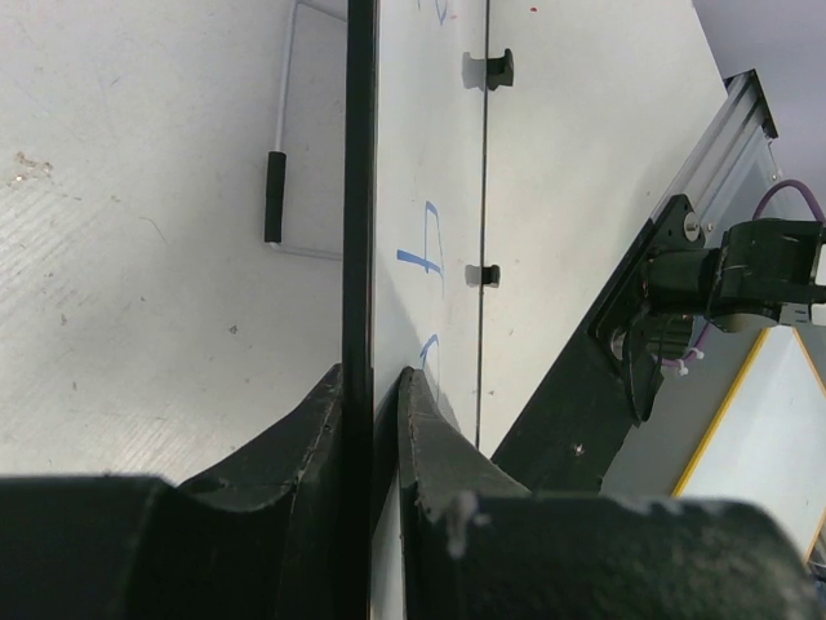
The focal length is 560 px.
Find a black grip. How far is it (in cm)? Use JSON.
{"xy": [278, 160], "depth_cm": 33.0}
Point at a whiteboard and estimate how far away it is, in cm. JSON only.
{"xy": [772, 457], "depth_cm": 69.5}
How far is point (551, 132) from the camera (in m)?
0.463
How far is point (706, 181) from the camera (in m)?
0.603
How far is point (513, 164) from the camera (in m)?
0.439
